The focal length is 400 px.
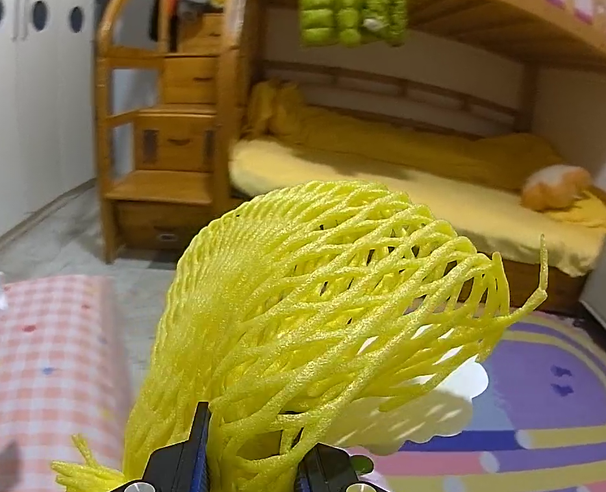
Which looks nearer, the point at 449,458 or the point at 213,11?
the point at 449,458

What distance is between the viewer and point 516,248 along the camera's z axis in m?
1.373

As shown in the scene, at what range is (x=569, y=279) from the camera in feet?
4.690

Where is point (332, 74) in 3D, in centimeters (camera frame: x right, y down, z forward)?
(22.2, -113.8, 247.6)

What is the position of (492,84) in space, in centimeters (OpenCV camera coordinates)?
(136.9, -120.7, 249.6)

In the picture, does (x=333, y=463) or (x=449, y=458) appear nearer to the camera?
(x=333, y=463)

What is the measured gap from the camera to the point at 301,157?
167.4 centimetres

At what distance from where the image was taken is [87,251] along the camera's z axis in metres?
1.518

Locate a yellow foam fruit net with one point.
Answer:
[328, 324]

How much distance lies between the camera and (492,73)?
2465 mm

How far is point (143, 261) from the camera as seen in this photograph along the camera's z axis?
1.474 meters

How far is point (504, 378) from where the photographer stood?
1.071 metres

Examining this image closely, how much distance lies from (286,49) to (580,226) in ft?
6.504

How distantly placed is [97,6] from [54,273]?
5.920ft

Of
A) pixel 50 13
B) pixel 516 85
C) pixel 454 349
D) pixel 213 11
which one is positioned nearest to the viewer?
pixel 454 349

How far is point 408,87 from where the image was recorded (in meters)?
2.512

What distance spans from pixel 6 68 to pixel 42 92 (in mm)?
333

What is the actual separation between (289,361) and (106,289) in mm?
545
